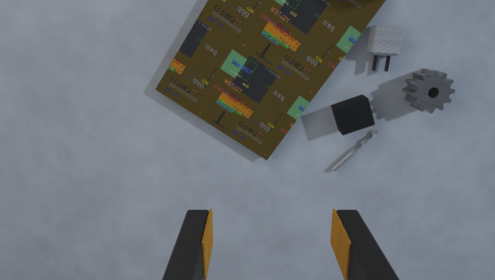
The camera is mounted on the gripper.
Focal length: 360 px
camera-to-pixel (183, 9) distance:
0.348 m.
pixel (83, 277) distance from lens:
0.448 m.
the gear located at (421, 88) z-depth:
0.348 m.
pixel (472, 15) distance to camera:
0.349 m.
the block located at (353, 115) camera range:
0.359 m.
